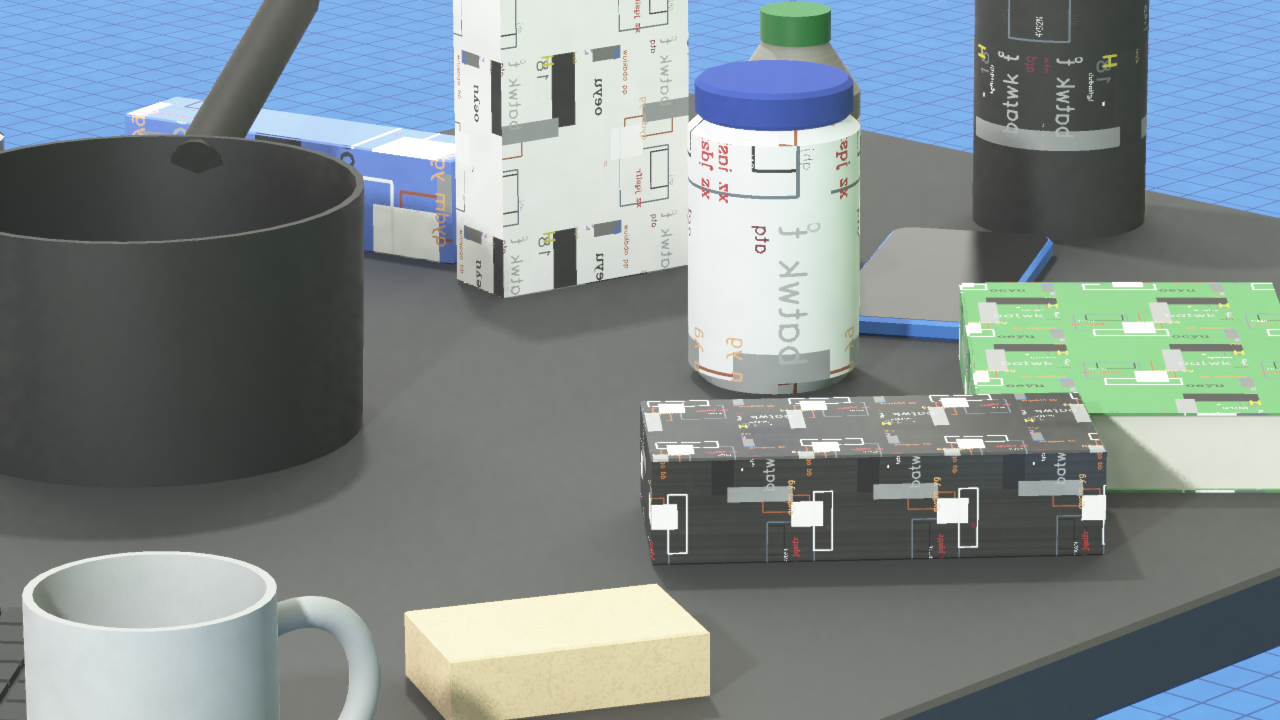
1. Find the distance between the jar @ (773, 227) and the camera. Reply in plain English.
Roughly 2.15 meters.
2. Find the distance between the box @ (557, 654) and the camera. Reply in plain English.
Roughly 1.81 meters.
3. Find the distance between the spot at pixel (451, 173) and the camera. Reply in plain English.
Roughly 2.35 meters.
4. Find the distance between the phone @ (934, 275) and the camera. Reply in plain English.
Roughly 2.31 meters.
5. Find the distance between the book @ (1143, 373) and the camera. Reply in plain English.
Roughly 2.09 meters.
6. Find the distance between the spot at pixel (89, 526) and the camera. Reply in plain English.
Roughly 2.01 meters.
